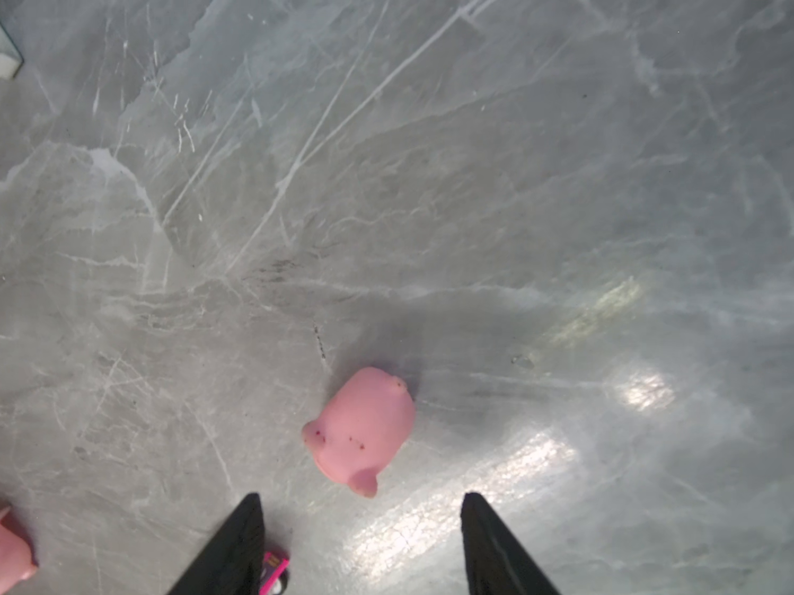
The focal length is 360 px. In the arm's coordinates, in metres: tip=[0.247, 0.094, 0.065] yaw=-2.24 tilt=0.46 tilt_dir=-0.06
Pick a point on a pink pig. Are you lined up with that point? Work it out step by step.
Pink pig: pixel (362, 427)
Spot straight below the gripper: (383, 451)
Gap right in the picture ~ -0.008 m
Gap up in the picture ~ 0.008 m
Picture right, in the arm's axes = (cos(yaw), sin(yaw)) = (cos(-2.24), sin(-2.24)) = (-0.620, -0.784)
Picture up, in the arm's axes = (-sin(yaw), cos(yaw)) = (0.784, -0.620)
Move = gap right * picture right + gap up * picture up = -0.008 * (-0.620, -0.784) + 0.008 * (0.784, -0.620) = (0.011, 0.001) m
Goal = tip + move = (0.247, 0.094) + (0.011, 0.001) = (0.258, 0.095) m
Length of the move = sqrt(0.011**2 + 0.001**2) = 0.011 m
Lined up (within 0.02 m)? 0.011 < 0.02, so yes
